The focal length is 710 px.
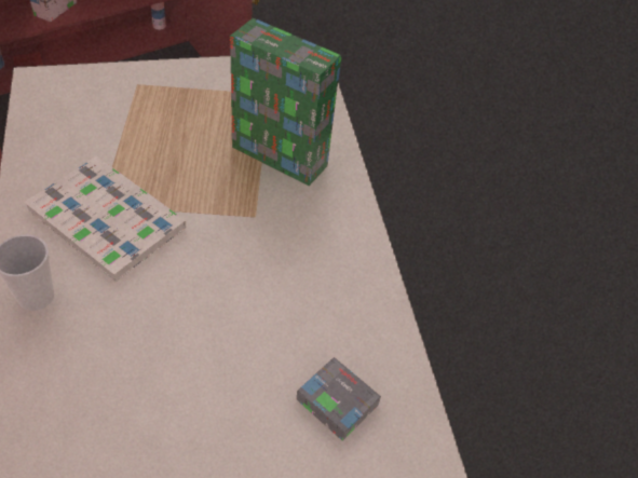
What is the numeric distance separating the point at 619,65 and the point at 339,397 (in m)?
2.161

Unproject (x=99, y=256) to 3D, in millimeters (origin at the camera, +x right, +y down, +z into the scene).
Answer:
(-330, 26, 1063)

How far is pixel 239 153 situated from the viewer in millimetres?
1258

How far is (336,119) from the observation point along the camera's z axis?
52.77 inches

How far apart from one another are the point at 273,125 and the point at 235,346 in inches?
14.93

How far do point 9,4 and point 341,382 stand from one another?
6.288 feet

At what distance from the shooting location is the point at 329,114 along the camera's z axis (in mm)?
1149

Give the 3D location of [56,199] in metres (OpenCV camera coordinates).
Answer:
(-0.421, -0.064, 1.130)

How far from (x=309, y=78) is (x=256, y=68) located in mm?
99

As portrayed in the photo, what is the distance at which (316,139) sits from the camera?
114.9cm

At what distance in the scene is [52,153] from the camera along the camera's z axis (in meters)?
1.222

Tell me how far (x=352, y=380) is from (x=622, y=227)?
143.0 centimetres

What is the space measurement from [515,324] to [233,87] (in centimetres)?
104.2

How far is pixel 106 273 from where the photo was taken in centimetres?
106.5

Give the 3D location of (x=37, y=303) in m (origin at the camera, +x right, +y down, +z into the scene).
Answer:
(-0.401, 0.092, 1.001)

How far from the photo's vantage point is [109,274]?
41.79 inches

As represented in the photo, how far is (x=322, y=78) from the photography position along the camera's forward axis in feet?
3.459

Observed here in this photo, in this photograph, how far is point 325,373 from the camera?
0.956 metres
